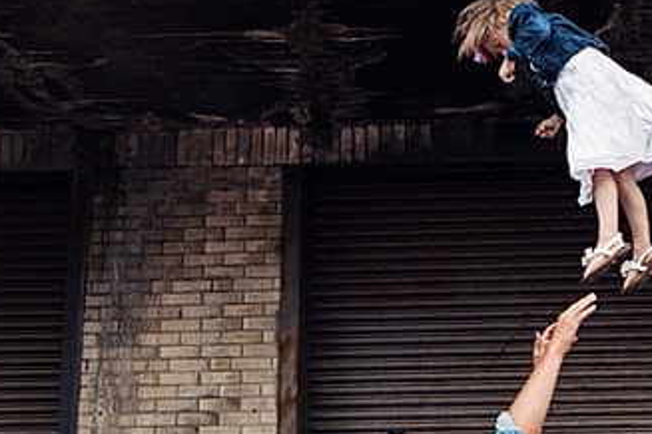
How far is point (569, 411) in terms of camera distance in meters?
7.93

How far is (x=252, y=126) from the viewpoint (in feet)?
27.6

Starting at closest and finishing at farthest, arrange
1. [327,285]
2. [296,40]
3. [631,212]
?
[631,212]
[296,40]
[327,285]

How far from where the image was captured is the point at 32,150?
28.3 ft

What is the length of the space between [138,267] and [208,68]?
1.46m

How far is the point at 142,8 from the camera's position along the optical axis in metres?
6.76

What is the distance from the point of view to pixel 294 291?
8.08m

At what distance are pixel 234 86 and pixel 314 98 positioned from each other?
0.48 metres

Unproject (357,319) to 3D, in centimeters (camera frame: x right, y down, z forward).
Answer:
(20, 63, 827)

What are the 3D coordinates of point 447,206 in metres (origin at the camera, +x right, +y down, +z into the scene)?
(0.77, -0.07, 8.41)

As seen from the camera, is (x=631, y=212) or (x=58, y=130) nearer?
(x=631, y=212)

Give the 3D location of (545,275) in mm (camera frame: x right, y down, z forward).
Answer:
(1359, 364, 8210)

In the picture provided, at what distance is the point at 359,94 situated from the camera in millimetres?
7812

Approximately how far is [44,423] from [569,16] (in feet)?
13.3

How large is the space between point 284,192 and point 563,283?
1814mm

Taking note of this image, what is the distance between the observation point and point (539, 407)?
12.4ft

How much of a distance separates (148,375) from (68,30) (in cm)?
215

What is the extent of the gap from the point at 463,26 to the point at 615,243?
141 centimetres

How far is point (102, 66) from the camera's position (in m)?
7.50

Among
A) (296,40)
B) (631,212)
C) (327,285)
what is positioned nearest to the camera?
(631,212)

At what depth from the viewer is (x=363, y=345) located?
823 cm
